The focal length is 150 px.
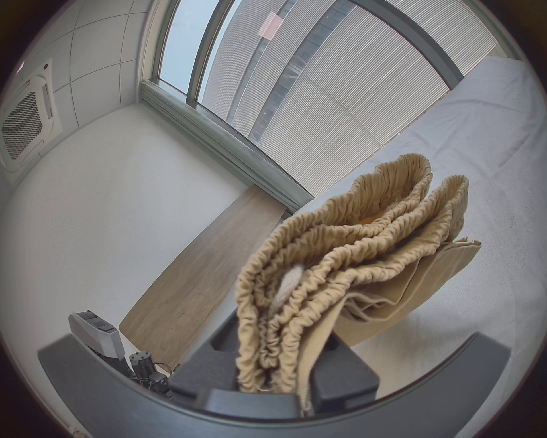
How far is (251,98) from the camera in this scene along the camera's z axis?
39.79 inches

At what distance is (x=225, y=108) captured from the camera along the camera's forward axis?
116.4 centimetres

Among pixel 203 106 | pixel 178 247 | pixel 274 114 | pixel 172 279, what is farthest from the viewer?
pixel 203 106

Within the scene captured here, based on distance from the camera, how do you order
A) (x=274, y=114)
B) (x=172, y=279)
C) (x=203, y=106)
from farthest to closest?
(x=203, y=106)
(x=274, y=114)
(x=172, y=279)

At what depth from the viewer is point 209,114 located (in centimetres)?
120.8

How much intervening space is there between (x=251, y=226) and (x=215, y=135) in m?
0.859

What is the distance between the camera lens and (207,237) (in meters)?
0.971

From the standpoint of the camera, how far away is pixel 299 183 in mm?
1280

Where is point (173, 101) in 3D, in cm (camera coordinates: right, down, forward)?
(-99.4, -117.4, 105.6)

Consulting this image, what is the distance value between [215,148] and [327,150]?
973mm

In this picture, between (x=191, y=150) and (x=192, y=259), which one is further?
(x=191, y=150)

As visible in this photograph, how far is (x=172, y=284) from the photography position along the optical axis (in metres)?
0.733

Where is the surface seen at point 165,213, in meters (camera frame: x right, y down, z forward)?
(-0.779, -0.045, 0.934)

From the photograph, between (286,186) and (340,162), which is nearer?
(340,162)

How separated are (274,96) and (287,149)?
43.5 centimetres

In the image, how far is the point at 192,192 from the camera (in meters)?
1.113

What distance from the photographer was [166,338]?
56.4cm

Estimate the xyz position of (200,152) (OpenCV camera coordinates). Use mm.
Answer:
(-737, -681, 1330)

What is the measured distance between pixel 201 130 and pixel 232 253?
1.144 m

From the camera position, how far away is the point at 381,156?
0.621 metres

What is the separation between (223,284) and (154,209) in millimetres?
737

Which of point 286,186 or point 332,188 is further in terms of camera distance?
point 286,186

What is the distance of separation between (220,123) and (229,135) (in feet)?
0.795
